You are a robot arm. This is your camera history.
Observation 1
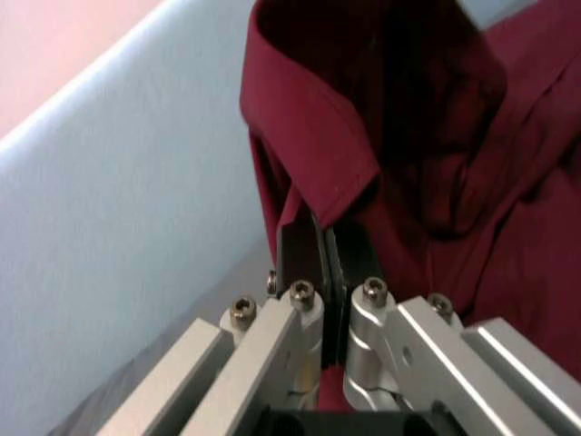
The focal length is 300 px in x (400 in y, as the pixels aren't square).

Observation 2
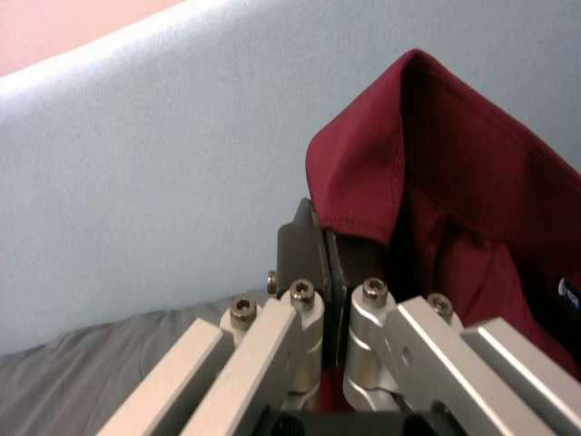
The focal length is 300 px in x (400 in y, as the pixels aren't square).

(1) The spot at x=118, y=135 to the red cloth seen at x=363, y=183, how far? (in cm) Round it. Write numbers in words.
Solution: forty-seven centimetres
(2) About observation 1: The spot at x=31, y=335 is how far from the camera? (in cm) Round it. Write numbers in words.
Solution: fifty-three centimetres
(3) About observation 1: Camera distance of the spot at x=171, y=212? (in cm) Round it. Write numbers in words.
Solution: fifty-six centimetres
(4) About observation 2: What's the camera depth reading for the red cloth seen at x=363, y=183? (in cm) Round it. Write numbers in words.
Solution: thirteen centimetres
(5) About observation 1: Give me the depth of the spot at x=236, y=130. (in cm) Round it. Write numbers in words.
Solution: fifty-six centimetres
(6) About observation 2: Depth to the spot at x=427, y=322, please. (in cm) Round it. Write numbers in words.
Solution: eight centimetres
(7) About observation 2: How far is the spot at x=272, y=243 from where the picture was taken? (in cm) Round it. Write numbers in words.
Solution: fifty-four centimetres
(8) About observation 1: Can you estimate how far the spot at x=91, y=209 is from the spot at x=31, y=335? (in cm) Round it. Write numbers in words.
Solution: twenty-one centimetres
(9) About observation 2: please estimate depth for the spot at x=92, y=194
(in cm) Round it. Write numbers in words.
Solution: fifty-one centimetres
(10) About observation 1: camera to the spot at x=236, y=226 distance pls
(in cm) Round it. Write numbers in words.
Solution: sixty centimetres
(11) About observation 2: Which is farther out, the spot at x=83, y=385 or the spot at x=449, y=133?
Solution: the spot at x=83, y=385
